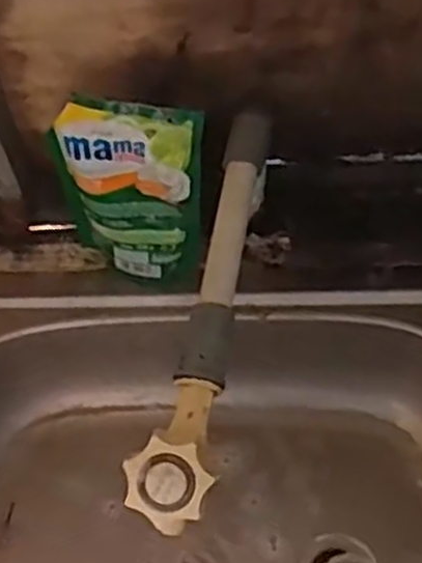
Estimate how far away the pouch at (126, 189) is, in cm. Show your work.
Edges: (130, 101), (130, 276)
True size ~ 13.2 cm
Size in pixels = 276 - 101 = 175 px
Focal length ~ 810 px
Depth = focal length * true size / size in pixels = 810 * 13.2 / 175 = 61.1 cm
